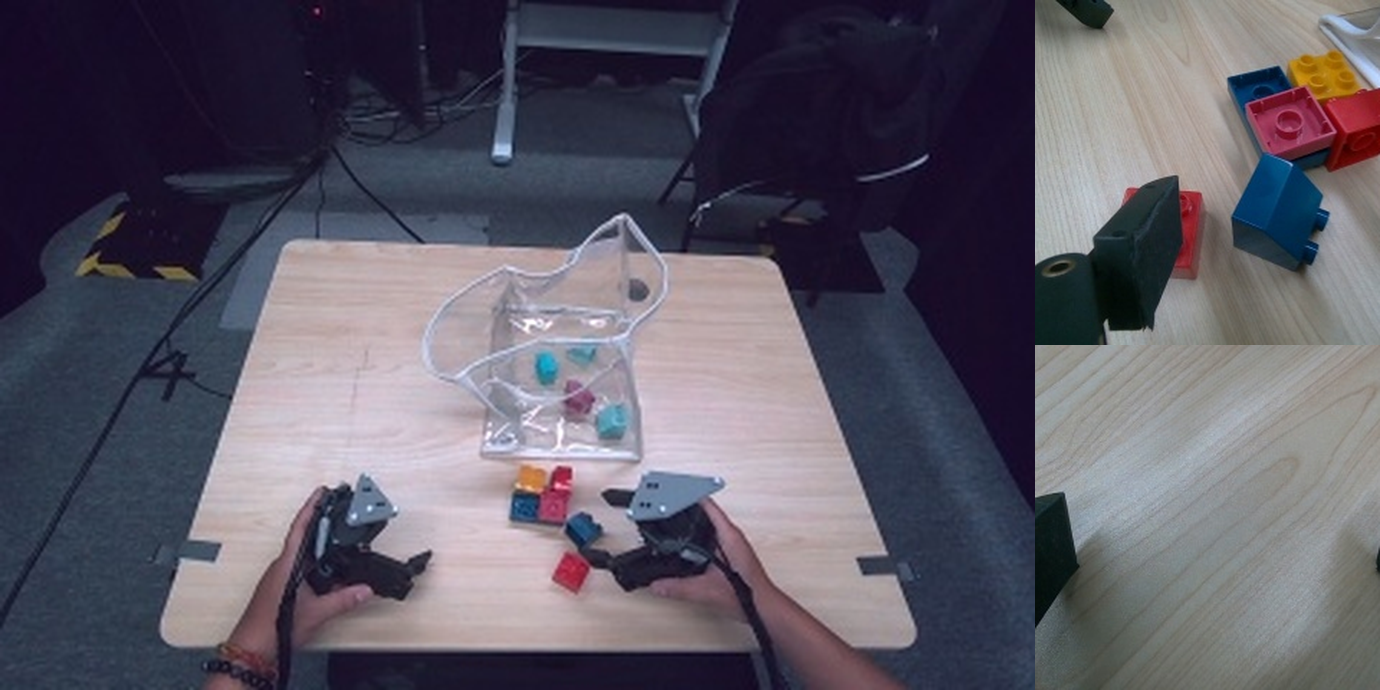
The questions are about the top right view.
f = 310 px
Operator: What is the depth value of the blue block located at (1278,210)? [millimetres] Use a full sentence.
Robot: The blue block located at (1278,210) is at a depth of 112 mm.
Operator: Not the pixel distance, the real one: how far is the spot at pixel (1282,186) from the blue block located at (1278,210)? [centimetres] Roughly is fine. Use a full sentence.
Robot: The 3D distance between the spot at pixel (1282,186) and the blue block located at (1278,210) comes to 1 cm.
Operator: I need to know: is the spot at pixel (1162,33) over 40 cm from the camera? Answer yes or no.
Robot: No
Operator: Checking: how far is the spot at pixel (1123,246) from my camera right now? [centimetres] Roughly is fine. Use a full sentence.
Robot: The distance between the lens and the spot at pixel (1123,246) is 7 cm.
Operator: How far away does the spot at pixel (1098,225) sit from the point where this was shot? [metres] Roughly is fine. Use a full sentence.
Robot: Measured from the camera, the spot at pixel (1098,225) is 0.15 m away.
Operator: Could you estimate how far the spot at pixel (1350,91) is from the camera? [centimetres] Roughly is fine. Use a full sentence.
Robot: Looking through the camera, the spot at pixel (1350,91) is about 15 cm away.
